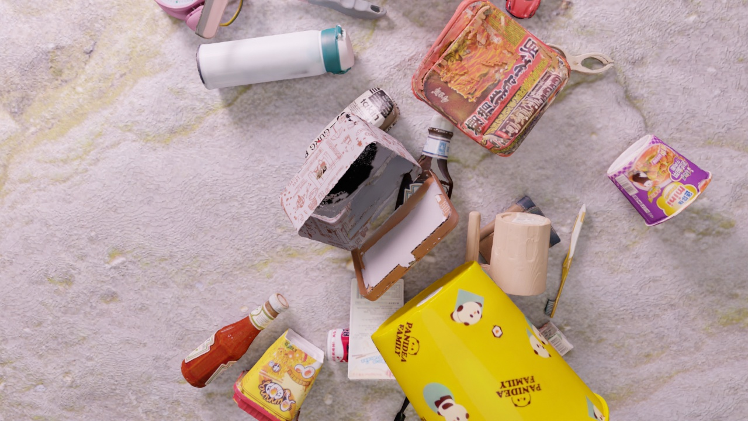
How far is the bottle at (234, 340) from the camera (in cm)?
87.7
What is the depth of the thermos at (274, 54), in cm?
79.7
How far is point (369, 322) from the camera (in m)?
0.824
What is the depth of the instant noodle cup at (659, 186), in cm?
77.9
